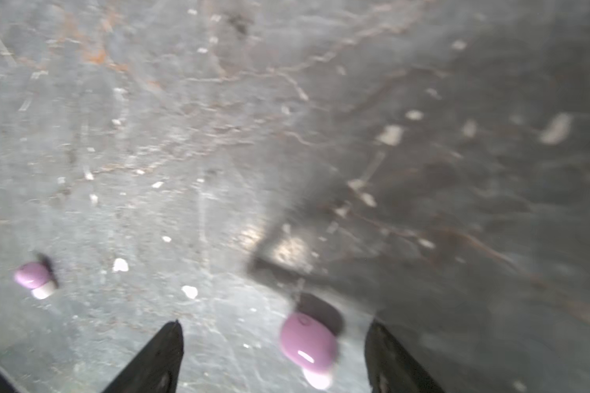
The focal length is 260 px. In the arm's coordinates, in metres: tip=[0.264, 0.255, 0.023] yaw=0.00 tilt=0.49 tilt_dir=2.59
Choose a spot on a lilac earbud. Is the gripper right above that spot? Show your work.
Lilac earbud: pixel (33, 275)
Going straight down, the gripper lands at: (294, 310)
Error right in the image ≈ -0.187 m
Error up in the image ≈ -0.027 m (as if seen from straight overhead; perspective puts the point's pixel above the landing spot)
Image right, in the arm's axes = (cos(yaw), sin(yaw)) = (cos(0.00), sin(0.00)) = (1.000, 0.000)
Image up, in the arm's axes = (-sin(yaw), cos(yaw)) = (0.000, 1.000)
Move = error right * image right + error up * image up = -0.187 * (1.000, 0.000) + (-0.027) * (0.000, 1.000) = (-0.187, -0.027) m
Goal = tip + move = (0.264, 0.255) + (-0.187, -0.027) = (0.077, 0.228) m
Distance to move = sqrt((-0.187)^2 + (-0.027)^2) = 0.189 m
Lined up (within 0.02 m)? 0.189 >= 0.02, so no
